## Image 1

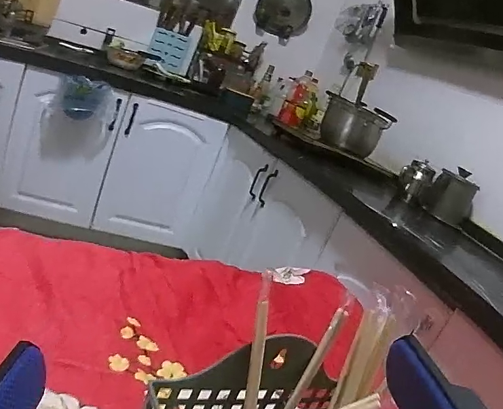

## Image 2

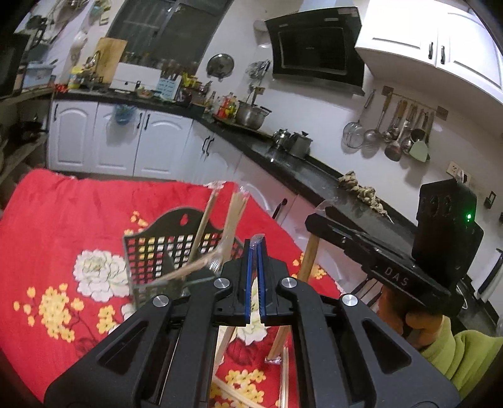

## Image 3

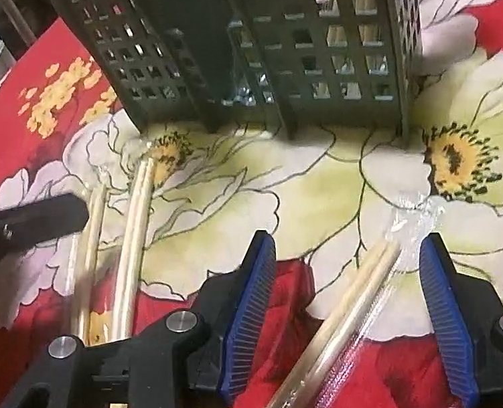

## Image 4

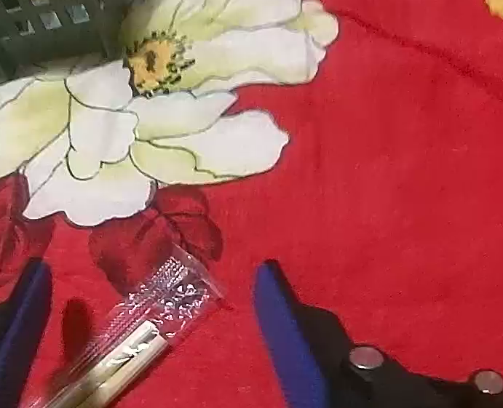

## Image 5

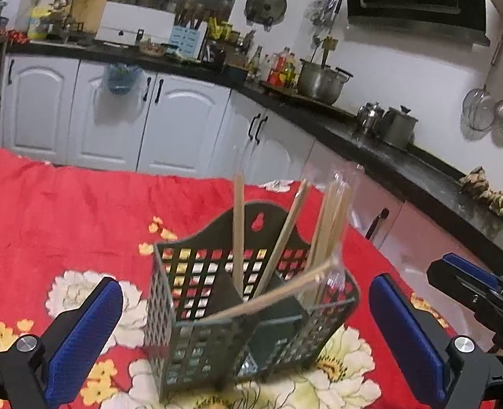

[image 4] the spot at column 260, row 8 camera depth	0.18 meters.
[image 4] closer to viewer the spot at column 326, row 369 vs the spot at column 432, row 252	The spot at column 326, row 369.
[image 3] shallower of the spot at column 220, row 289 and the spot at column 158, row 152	The spot at column 220, row 289.
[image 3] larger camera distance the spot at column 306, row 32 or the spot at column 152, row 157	The spot at column 152, row 157.
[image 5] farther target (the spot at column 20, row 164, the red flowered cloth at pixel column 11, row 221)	The spot at column 20, row 164.
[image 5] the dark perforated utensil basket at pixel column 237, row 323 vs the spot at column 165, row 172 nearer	The dark perforated utensil basket at pixel column 237, row 323.
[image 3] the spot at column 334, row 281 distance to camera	0.15 meters.
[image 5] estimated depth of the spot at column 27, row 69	1.08 meters.
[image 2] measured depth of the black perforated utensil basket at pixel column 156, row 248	0.25 meters.
